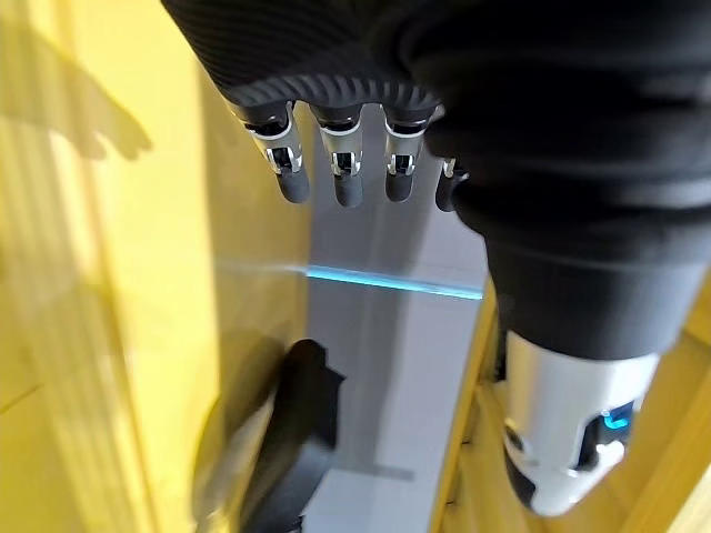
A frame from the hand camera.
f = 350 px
Check which of pixel (x=399, y=68) and pixel (x=357, y=93) is farther from the camera. pixel (x=357, y=93)
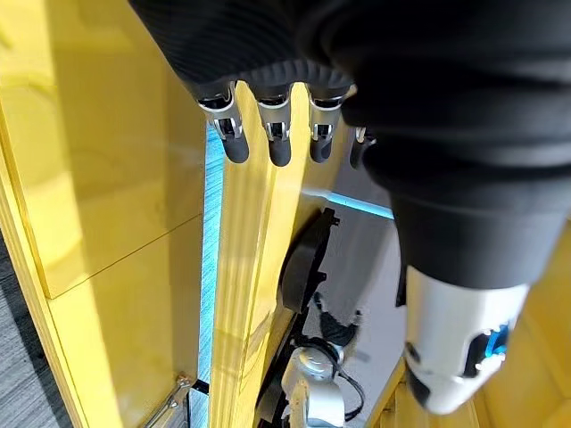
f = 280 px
Check which of pixel (x=170, y=403) and pixel (x=479, y=357) is farther from the camera. pixel (x=170, y=403)
